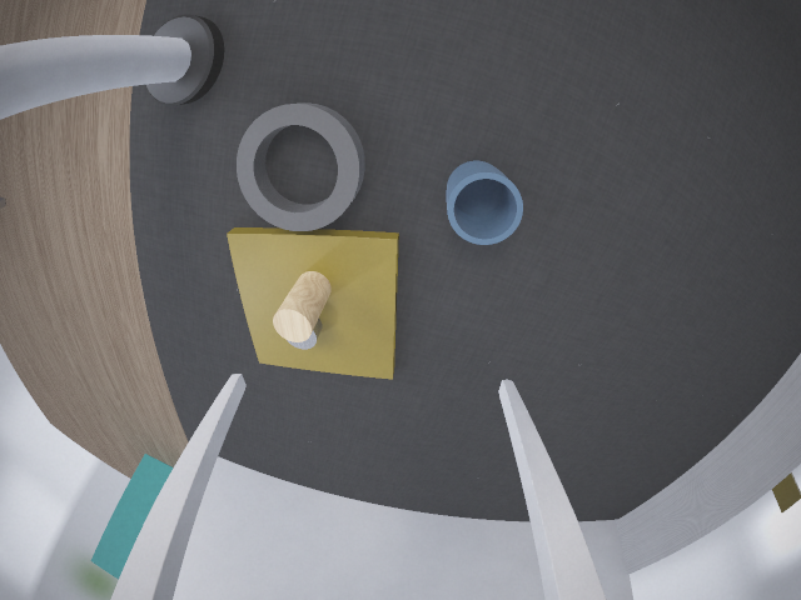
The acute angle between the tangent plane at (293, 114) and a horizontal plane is 0 degrees.
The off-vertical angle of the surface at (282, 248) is 90 degrees.
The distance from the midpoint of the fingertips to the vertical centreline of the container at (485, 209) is 5.8 cm.
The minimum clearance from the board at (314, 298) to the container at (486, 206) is 5.3 cm.
